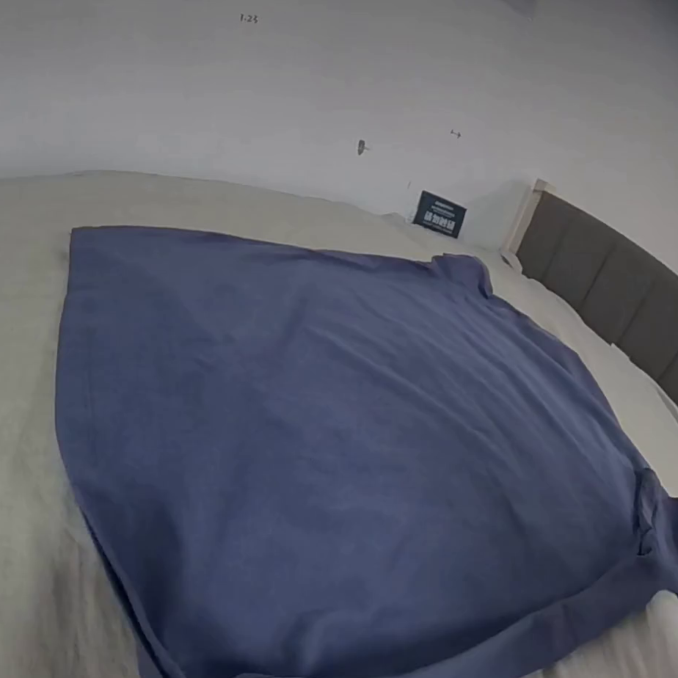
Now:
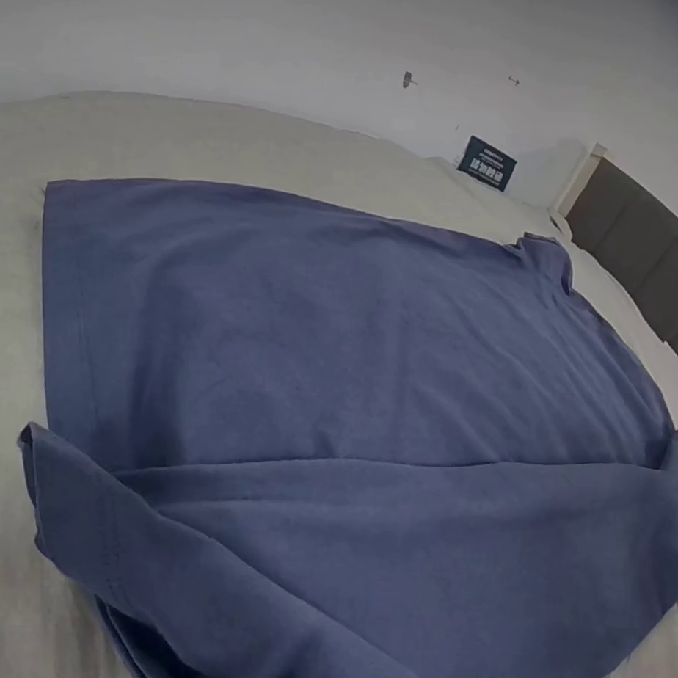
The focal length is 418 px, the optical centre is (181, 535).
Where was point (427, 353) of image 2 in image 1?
[327, 316]
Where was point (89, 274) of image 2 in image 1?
[105, 277]
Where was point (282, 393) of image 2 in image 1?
[219, 328]
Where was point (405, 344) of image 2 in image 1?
[310, 311]
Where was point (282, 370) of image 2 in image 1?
[220, 319]
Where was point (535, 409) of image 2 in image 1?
[422, 349]
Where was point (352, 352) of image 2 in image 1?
[269, 313]
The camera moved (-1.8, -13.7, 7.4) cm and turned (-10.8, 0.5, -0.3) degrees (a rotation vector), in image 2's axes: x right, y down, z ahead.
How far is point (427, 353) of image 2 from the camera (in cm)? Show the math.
Same point in image 1: (327, 316)
Lens distortion: too large to triangulate
Depth by eye ≈ 19.9 cm
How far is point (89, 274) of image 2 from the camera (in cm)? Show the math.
Same point in image 1: (105, 277)
Lens distortion: too large to triangulate
Depth by eye ≈ 18.5 cm
